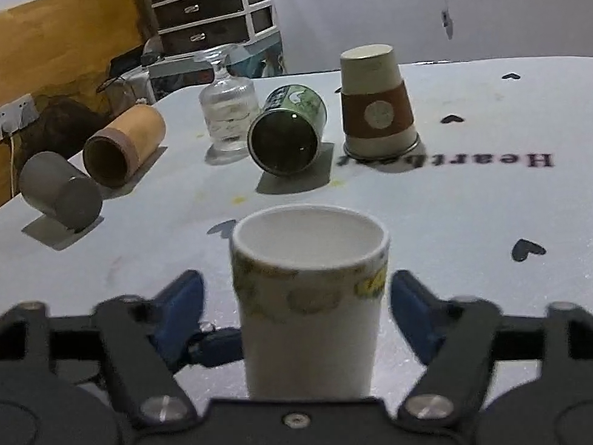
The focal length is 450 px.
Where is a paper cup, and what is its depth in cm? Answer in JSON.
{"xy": [376, 111], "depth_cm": 43.2}
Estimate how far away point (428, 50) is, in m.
1.277
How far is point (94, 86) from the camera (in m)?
1.383
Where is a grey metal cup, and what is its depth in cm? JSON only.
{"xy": [53, 185], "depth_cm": 43.3}
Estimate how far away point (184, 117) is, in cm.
73.5
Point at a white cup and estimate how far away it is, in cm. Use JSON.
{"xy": [336, 281], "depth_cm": 11.5}
